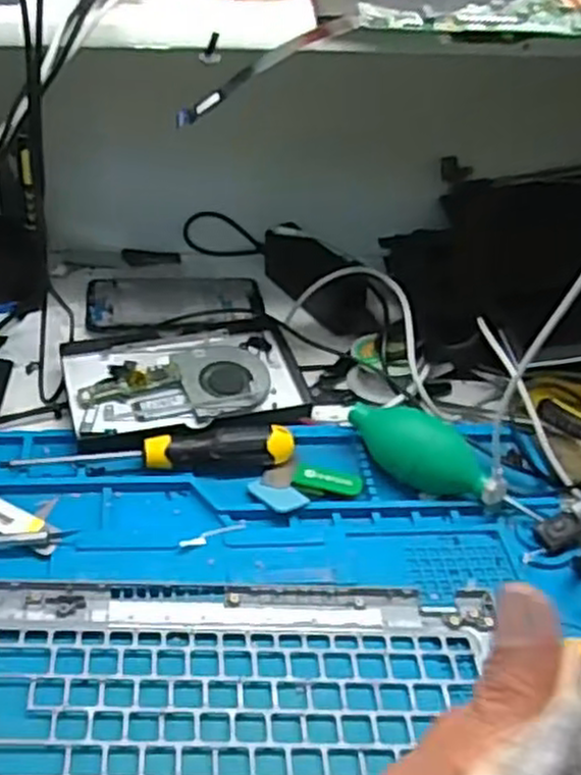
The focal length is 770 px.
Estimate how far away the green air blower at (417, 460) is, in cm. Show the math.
Edge pixels: (348, 414), (505, 494)
Physical span ~ 12.1 cm
Span in the image = sqrt((505 - 348)**2 + (494 - 414)**2) = 176 px
Depth = focal length * physical span / span in the image = 770 * 12.1 / 176 = 52.9 cm
